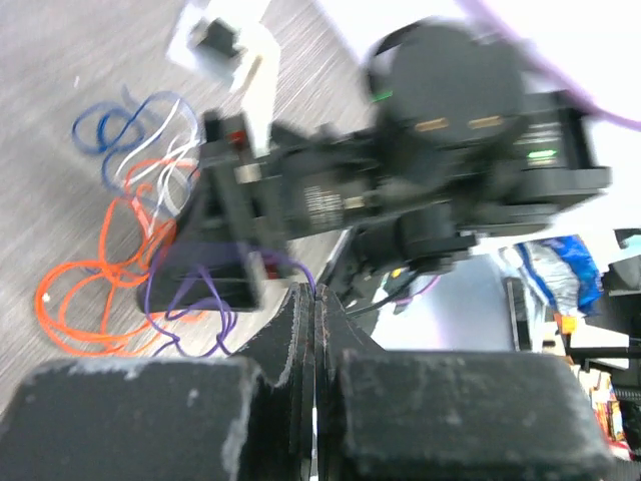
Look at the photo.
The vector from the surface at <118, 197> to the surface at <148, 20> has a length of 18.2 centimetres.
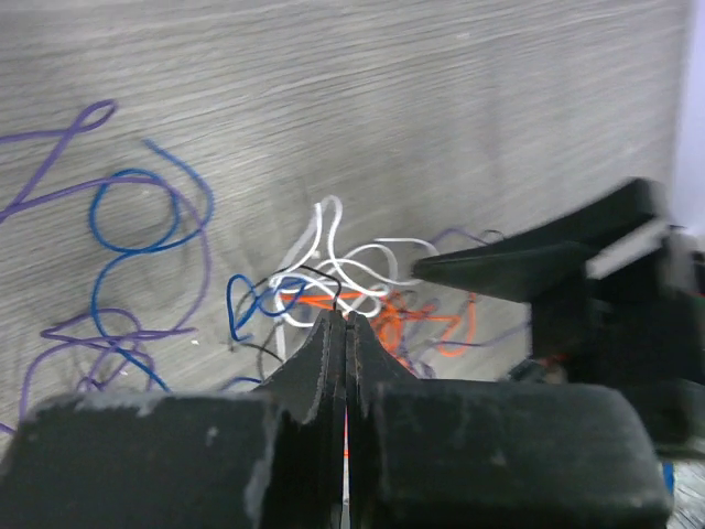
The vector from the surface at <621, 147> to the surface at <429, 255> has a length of 28.9 centimetres.
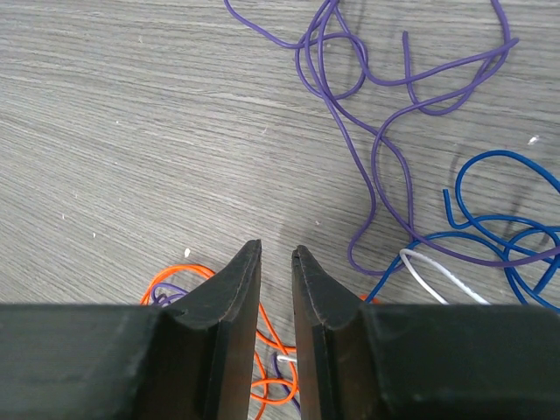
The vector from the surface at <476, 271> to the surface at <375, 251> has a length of 4.0 centimetres.
